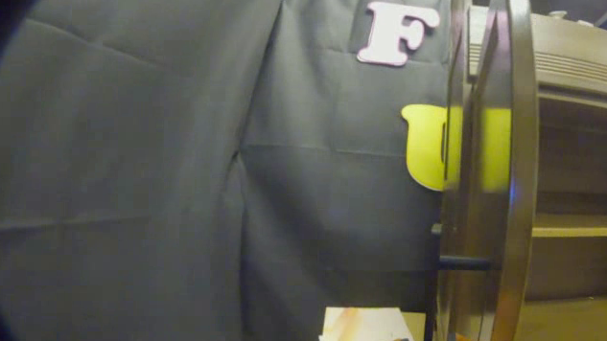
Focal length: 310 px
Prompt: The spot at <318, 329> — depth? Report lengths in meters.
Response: I'd say 0.909 m.

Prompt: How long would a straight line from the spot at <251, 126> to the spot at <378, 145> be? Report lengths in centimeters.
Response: Close to 41.1 cm.

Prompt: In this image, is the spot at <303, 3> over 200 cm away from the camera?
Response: no

